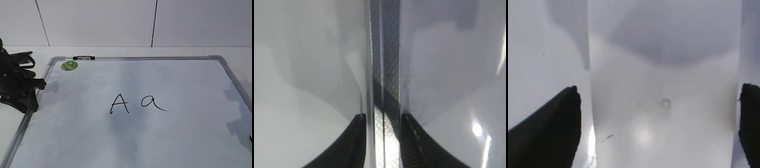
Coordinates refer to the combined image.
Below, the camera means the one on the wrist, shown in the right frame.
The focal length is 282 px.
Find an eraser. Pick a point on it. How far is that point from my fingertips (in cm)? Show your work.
Where the fingertips would meet: at (660, 103), depth ≈ 12.1 cm
Eraser: at (664, 65), depth ≈ 11.7 cm
Forward = object depth − fingertip depth = 11.7 − 12.1 = -0.4 cm
Right of the fingertips ≈ 0.2 cm
Down from the fingertips ≈ -1.6 cm
Total distance = √(forward² + right² + down²) = √((-0.4)² + 0.2² + (-1.6)²) = 1.7 cm
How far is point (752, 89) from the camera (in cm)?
11.2
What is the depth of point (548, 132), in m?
0.09
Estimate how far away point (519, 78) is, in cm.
14.8
